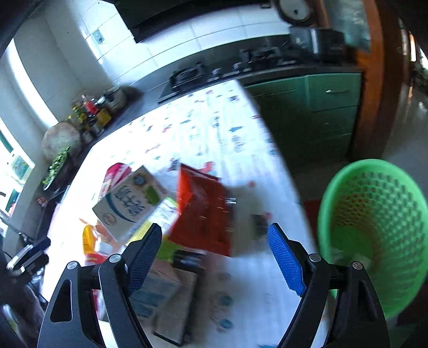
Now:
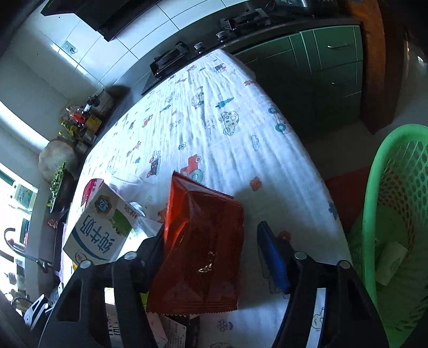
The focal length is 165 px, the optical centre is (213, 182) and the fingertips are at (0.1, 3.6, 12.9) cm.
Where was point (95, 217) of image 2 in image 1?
[130, 188]
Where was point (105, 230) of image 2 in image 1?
[138, 199]
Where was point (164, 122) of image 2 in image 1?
[184, 132]
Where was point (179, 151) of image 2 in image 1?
[197, 157]
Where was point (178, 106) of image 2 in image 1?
[197, 122]
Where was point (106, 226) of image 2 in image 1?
[139, 196]
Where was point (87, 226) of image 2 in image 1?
[122, 193]
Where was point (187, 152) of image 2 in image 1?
[204, 158]
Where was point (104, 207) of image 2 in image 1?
[141, 182]
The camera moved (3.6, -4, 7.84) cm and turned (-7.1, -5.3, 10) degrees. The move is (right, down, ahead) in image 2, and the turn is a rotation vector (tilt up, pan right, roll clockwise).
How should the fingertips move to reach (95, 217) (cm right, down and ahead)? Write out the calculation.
Match in image 1: (130, 188)
Lens distortion: too large to triangulate
Estimated depth: about 14.8 cm
Right of the camera: about -13.3 cm
Down from the camera: about 4.0 cm
Offset = (right, down, depth) - fingertips = (-13.3, 4.0, 14.8) - (0.1, 3.6, 12.9) = (-13.4, 0.4, 1.9) cm
Between the fingers? no
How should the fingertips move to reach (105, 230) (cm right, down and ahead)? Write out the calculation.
Match in image 1: (138, 199)
Lens distortion: too large to triangulate
Estimated depth: about 14.8 cm
Right of the camera: about -11.8 cm
Down from the camera: about 5.2 cm
Offset = (right, down, depth) - fingertips = (-11.8, 5.2, 14.8) - (0.1, 3.6, 12.9) = (-11.9, 1.6, 1.9) cm
Between the fingers? no
